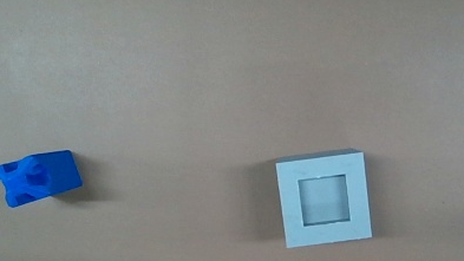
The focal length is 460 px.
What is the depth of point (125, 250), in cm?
55.6
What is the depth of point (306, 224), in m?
0.476
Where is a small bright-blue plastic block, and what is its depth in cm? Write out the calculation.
Location: (41, 176)
Edge pixels: (31, 155), (44, 196)
Span in pixels = √((44 - 31)² + (196 - 155)²) = 43 px
Physical span ≈ 4.5 cm
Depth = focal length × physical span / span in pixels = 460 × 4.5 / 43 = 48.1 cm
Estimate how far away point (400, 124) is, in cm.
53.8
